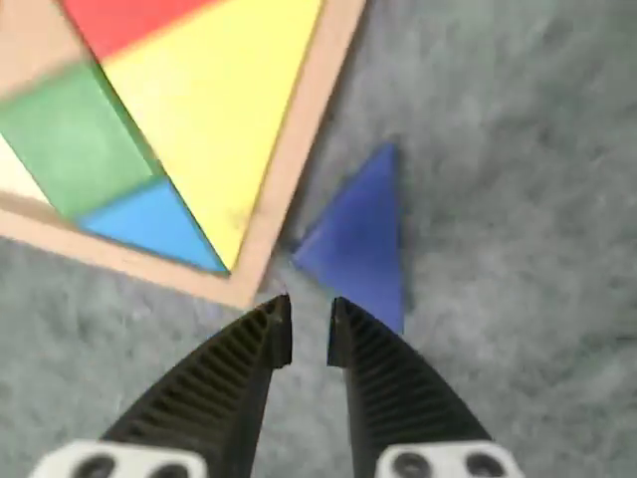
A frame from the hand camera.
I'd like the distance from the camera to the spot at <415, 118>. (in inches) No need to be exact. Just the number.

5

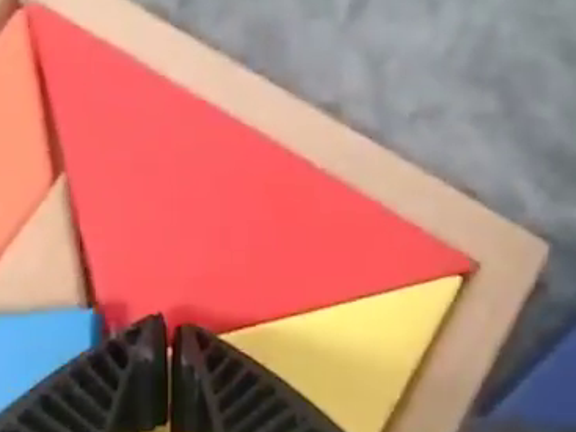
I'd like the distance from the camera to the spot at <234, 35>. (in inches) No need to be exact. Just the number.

6

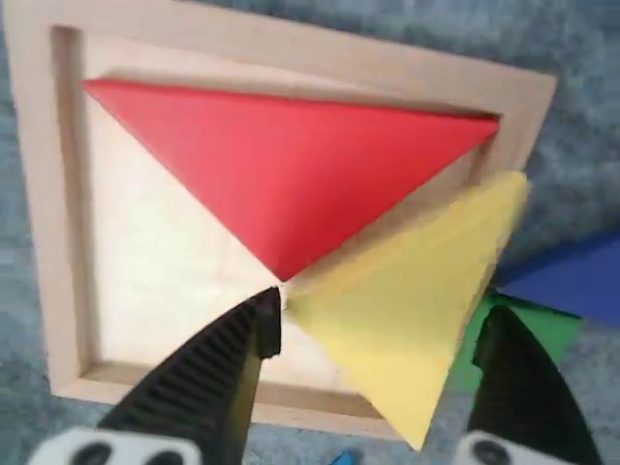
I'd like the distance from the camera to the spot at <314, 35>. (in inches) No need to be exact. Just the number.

4

